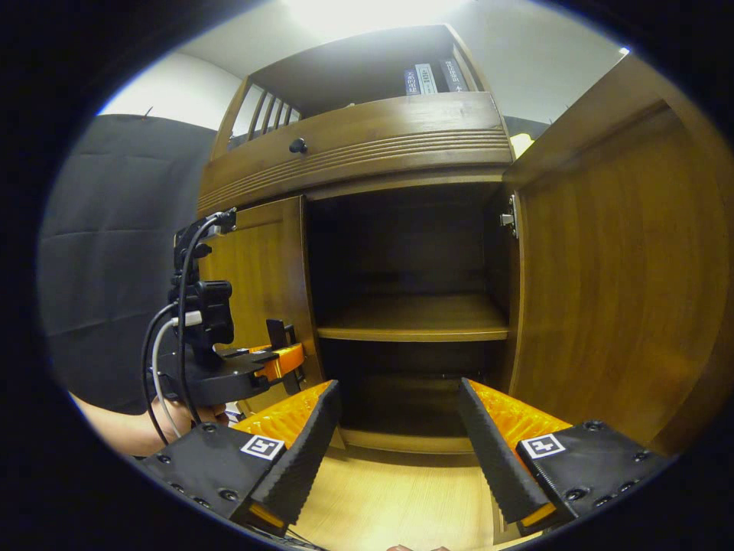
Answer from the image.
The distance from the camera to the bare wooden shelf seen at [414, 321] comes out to 13.9 inches.
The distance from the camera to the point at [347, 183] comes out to 12.1 inches.
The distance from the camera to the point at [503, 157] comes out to 9.2 inches.
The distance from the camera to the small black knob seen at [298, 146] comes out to 12.0 inches.
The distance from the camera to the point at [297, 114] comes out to 28.1 inches.
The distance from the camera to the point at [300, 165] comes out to 12.7 inches.
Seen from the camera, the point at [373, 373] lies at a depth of 26.9 inches.
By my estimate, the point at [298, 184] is 12.7 inches from the camera.
